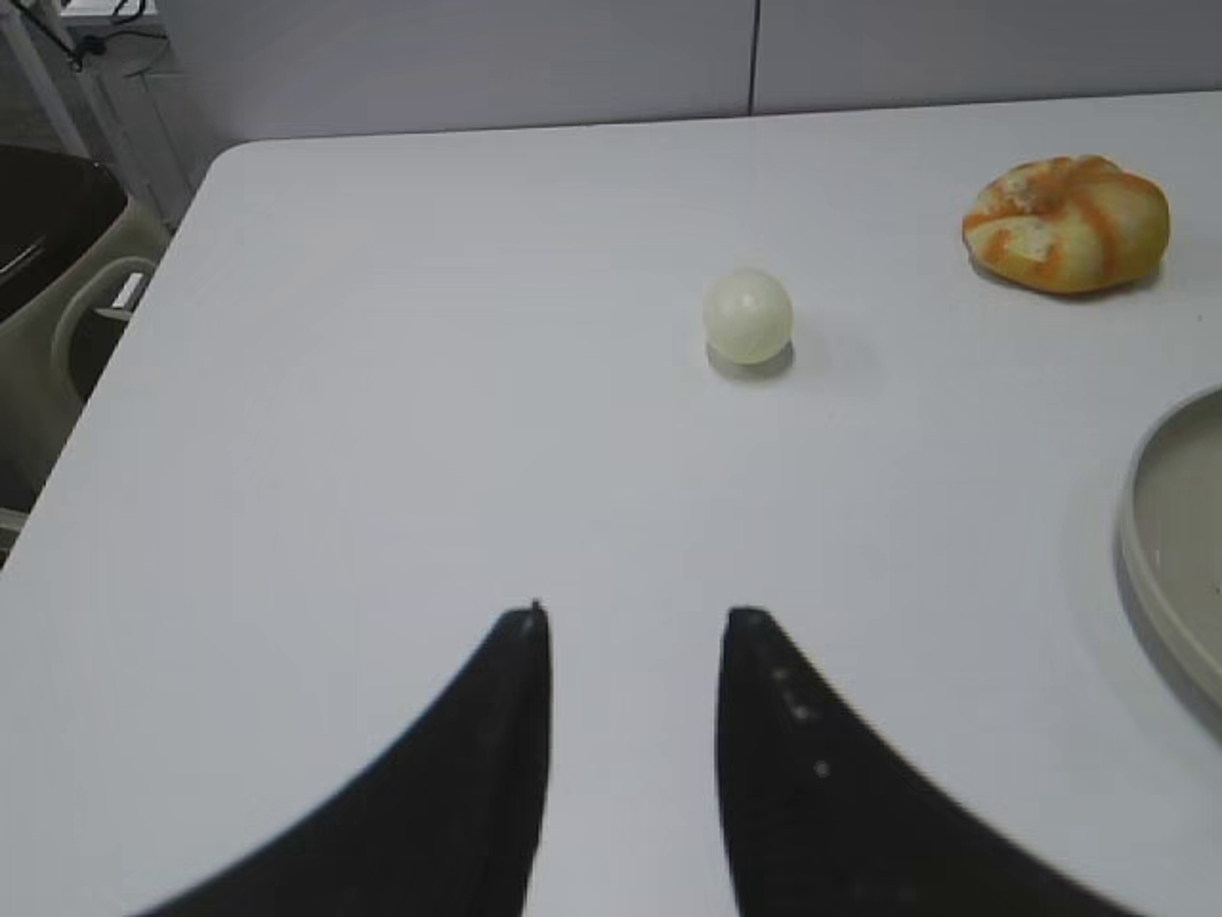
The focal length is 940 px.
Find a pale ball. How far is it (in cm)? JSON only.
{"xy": [747, 316], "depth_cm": 44.0}
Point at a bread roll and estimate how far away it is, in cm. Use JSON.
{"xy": [1062, 224], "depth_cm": 47.4}
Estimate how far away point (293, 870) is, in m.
0.064
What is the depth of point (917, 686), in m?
0.349
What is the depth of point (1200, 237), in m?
0.519
